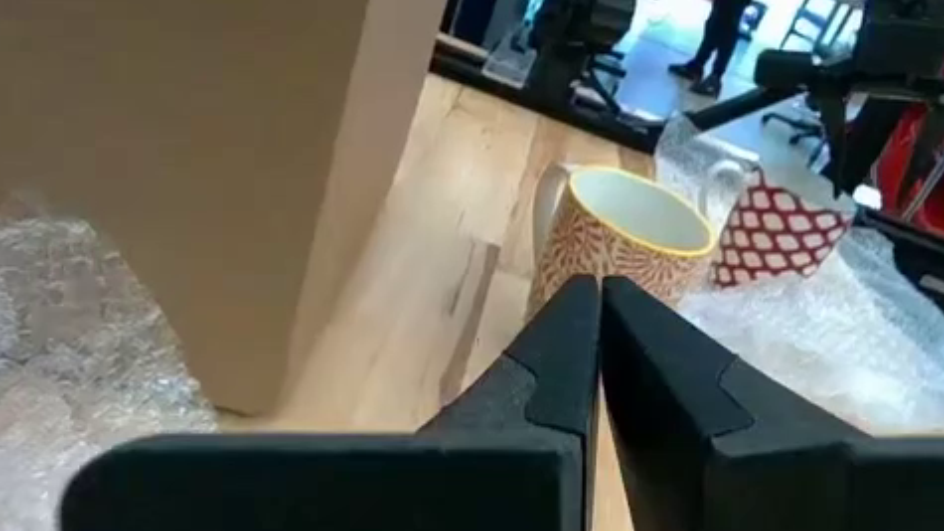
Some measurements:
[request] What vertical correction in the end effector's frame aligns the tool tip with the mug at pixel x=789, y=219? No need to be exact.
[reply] 13 cm down
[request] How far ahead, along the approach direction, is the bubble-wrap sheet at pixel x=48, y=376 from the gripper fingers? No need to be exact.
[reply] 7 cm
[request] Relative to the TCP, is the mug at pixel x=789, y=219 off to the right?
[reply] yes
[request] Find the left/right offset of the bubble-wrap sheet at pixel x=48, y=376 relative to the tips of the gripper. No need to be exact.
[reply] 16 cm to the left
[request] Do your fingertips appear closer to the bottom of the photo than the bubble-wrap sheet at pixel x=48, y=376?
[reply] no
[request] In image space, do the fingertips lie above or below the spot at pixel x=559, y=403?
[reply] above
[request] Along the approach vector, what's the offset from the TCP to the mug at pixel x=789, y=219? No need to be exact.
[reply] 35 cm
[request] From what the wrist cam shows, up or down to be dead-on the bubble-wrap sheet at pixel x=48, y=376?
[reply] down
